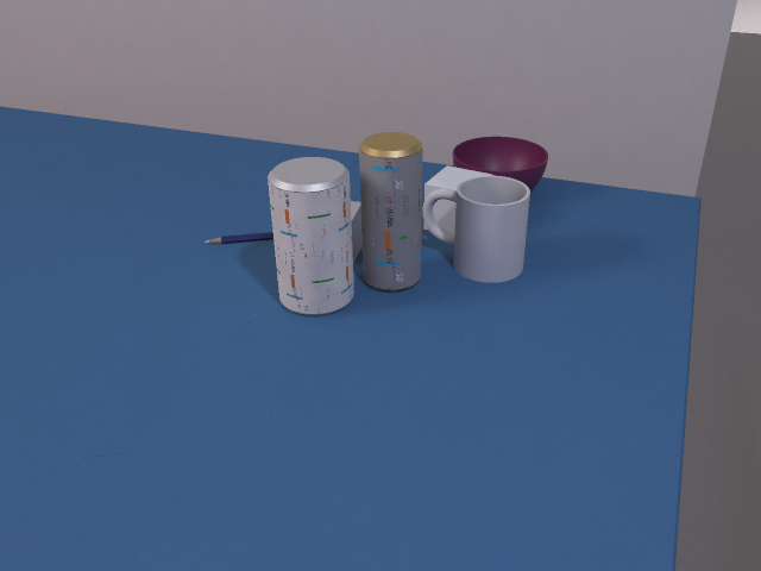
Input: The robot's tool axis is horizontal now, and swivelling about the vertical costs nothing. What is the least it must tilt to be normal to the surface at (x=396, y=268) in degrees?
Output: 0 degrees
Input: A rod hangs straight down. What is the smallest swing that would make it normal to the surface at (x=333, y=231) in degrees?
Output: 90 degrees
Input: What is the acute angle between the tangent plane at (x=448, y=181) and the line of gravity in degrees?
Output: 89 degrees
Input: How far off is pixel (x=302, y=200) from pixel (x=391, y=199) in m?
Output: 0.081 m
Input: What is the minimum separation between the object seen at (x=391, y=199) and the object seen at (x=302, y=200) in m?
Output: 0.014 m
